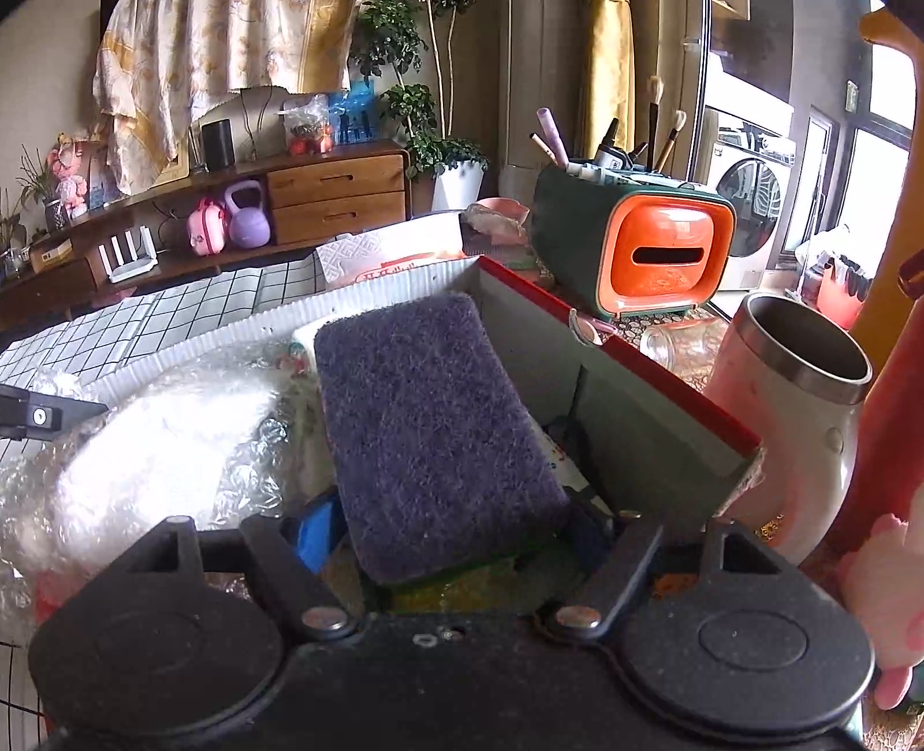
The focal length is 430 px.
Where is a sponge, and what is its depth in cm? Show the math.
Pixel: (427, 416)
Edge pixels: (334, 466), (526, 409)
Size in pixels = √((526 - 334)² + (466 - 409)²) = 200 px
Real size ≈ 6.7 cm
Depth = focal length × real size / size in pixels = 430 × 6.7 / 200 = 14.4 cm
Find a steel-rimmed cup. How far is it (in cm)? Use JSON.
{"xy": [808, 370], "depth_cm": 14.4}
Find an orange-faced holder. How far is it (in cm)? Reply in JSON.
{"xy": [652, 260], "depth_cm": 37.5}
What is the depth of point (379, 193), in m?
1.455
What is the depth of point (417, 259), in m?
0.334
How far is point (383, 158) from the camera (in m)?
1.377
